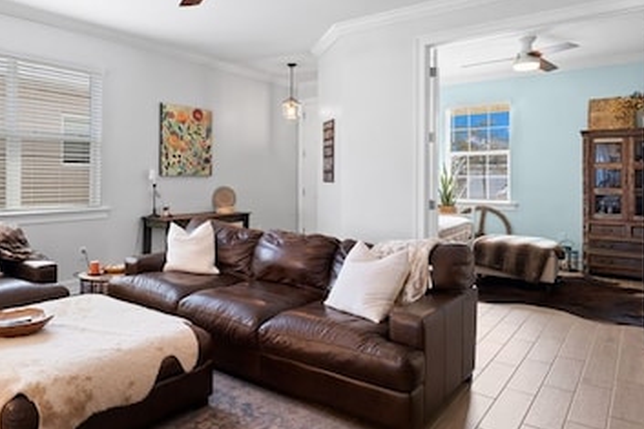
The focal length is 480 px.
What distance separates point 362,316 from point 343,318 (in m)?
0.10

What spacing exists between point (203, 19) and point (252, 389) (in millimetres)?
3442

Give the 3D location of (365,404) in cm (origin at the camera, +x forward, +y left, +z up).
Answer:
(254, -18, -92)

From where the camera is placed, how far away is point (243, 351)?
2892 mm

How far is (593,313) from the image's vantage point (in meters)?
5.05

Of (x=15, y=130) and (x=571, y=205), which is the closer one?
(x=15, y=130)

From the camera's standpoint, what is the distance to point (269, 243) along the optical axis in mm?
3693

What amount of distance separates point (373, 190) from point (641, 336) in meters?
2.29

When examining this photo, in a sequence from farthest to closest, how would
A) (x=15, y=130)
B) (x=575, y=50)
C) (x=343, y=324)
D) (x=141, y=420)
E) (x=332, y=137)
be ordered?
(x=575, y=50) > (x=332, y=137) > (x=15, y=130) > (x=343, y=324) > (x=141, y=420)

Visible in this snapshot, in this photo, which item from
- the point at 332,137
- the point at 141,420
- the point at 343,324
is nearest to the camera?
the point at 141,420

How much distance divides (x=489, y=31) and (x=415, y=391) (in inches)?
126

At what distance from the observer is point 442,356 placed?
110 inches

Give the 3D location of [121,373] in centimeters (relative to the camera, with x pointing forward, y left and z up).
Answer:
(208, 92, -72)

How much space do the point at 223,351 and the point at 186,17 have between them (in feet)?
10.5

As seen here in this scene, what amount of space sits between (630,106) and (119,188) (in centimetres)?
606

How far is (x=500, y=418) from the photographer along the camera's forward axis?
2856mm

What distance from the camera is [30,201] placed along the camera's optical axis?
13.6 feet

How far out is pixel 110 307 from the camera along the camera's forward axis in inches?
106

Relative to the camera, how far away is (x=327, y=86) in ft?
18.4

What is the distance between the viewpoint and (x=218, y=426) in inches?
96.1

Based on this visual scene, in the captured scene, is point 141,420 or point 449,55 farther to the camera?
point 449,55

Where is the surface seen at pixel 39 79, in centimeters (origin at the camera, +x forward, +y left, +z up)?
(412, 274, 131)

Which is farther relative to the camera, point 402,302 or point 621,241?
point 621,241
